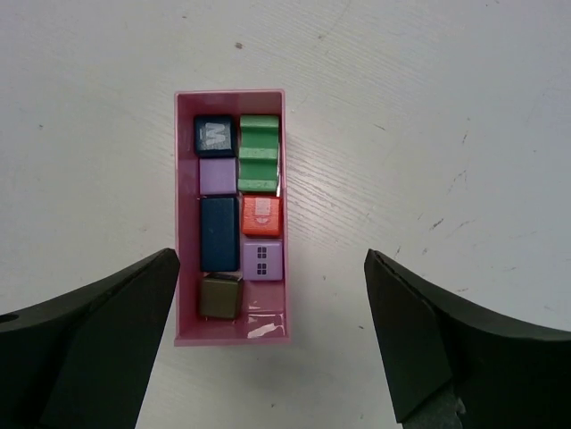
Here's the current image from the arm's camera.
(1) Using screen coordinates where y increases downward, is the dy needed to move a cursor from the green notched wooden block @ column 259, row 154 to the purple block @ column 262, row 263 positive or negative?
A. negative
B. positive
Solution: B
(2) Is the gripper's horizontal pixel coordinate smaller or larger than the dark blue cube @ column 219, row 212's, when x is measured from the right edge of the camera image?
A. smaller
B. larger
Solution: A
